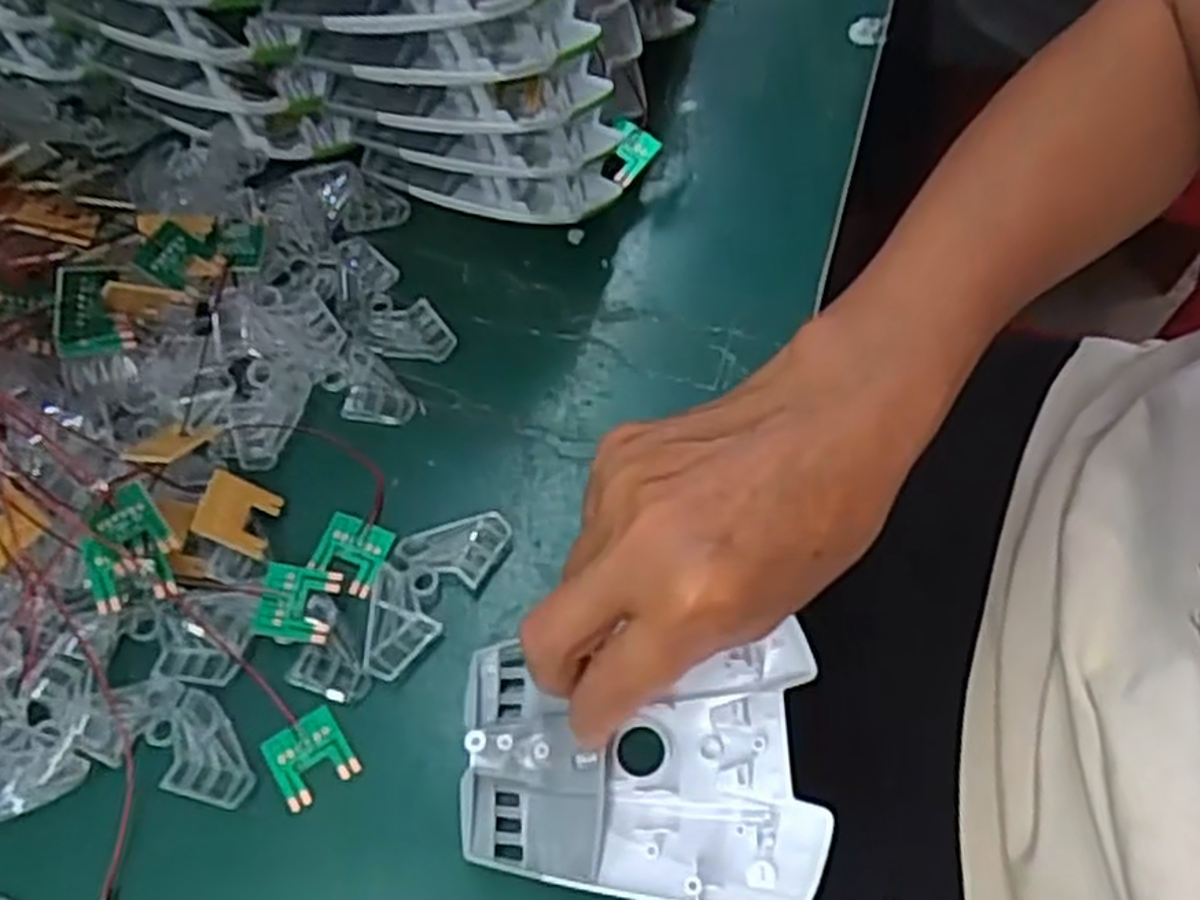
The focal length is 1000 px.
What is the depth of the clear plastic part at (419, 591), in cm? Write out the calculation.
Opposite edges: (497, 511), (364, 673)
True span ≈ 7.3 cm
Span in pixels = √((497 - 364)² + (673 - 511)²) = 210 px
Distance from the camera = focal length × true span / span in pixels = 1000 × 7.3 / 210 = 34.8 cm
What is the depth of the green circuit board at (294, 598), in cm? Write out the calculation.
Opposite edges: (306, 565), (289, 644)
True span ≈ 2.7 cm
Span in pixels = √((306 - 289)² + (644 - 565)²) = 81 px
Distance from the camera = focal length × true span / span in pixels = 1000 × 2.7 / 81 = 33.3 cm
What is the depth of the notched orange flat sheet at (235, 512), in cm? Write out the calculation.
Opposite edges: (193, 515), (268, 546)
True span ≈ 2.8 cm
Span in pixels = √((268 - 193)² + (546 - 515)²) = 81 px
Distance from the camera = focal length × true span / span in pixels = 1000 × 2.8 / 81 = 34.6 cm
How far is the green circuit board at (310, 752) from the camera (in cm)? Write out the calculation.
Opposite edges: (274, 781), (345, 736)
True span ≈ 2.7 cm
Span in pixels = √((345 - 274)² + (781 - 736)²) = 84 px
Distance from the camera = focal length × true span / span in pixels = 1000 × 2.7 / 84 = 32.1 cm
